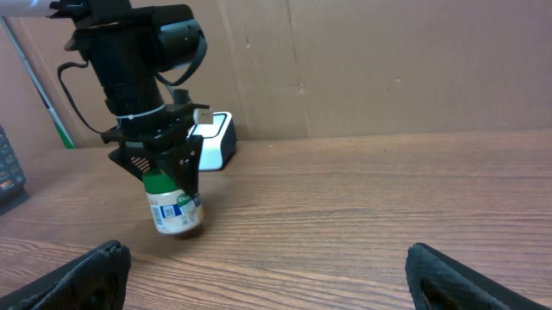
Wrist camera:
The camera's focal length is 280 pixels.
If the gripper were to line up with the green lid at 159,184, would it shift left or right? left
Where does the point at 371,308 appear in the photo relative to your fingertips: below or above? below
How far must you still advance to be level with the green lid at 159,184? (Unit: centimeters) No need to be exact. 22
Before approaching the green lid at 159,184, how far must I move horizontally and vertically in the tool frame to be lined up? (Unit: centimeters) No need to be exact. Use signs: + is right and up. (-14, -11)
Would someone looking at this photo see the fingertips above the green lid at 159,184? no
